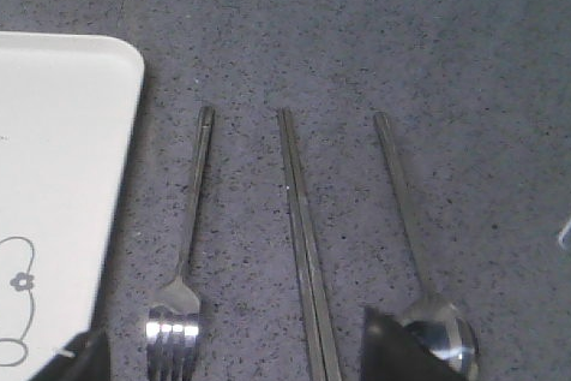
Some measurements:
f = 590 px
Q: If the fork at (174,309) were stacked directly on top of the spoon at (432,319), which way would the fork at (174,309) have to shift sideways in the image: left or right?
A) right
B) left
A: A) right
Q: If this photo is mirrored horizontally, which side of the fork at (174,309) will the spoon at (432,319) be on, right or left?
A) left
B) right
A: A) left
